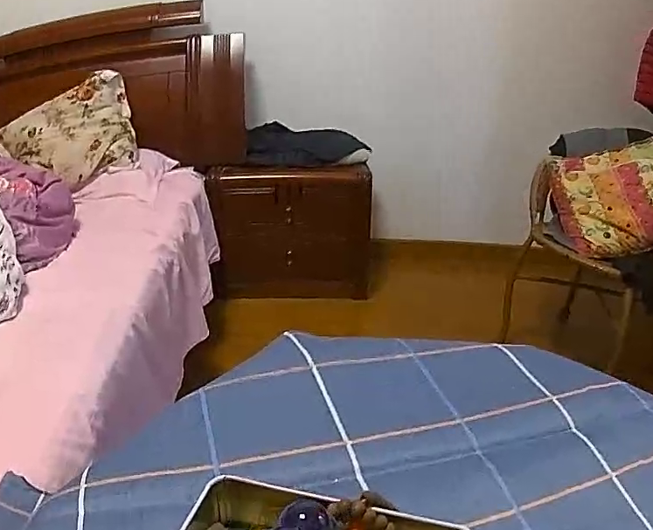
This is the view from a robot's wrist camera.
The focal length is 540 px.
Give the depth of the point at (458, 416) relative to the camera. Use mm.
392 mm.
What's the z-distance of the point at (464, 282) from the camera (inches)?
83.0 in.
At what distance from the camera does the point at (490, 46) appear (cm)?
199.8 cm.
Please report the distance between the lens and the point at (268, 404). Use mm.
390 mm.
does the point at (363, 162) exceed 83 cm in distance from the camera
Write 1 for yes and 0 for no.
1
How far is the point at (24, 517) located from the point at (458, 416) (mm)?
424 mm.
